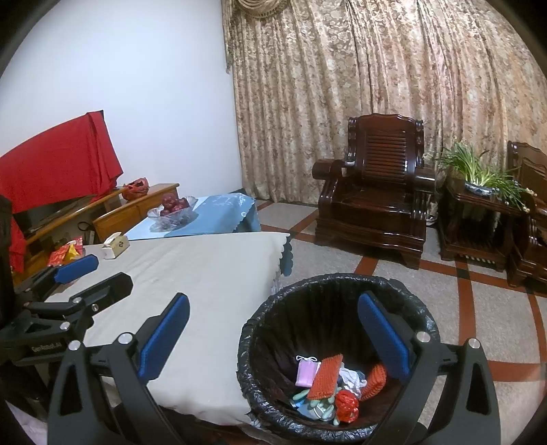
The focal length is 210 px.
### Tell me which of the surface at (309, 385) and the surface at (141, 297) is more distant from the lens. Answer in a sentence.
The surface at (141, 297) is further.

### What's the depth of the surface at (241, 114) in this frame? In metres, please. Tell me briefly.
Looks like 2.446 metres.

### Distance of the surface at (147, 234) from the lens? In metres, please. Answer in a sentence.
That's 0.873 metres.

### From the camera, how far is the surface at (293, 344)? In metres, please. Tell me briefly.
Looks like 0.435 metres.

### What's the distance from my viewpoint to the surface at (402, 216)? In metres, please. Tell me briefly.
Depth: 1.097 metres.

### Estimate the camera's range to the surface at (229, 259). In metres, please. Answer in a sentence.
It's roughly 0.608 metres from the lens.

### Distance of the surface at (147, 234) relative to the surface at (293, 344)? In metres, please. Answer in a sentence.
It's about 0.820 metres.

